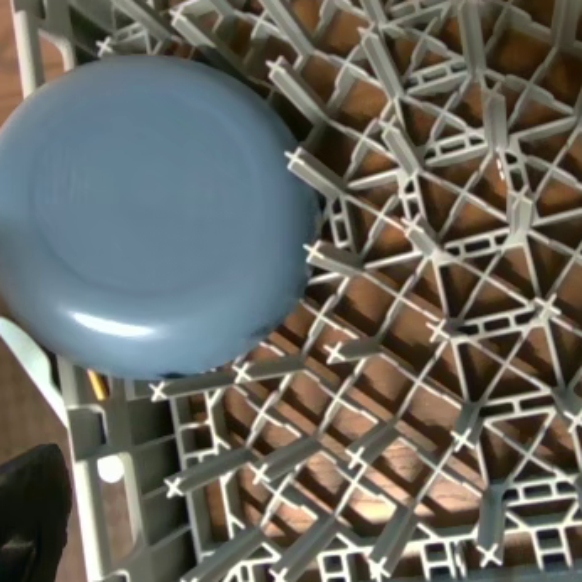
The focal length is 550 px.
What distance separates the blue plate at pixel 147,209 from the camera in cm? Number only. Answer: 29.3
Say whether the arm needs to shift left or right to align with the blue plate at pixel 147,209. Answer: left
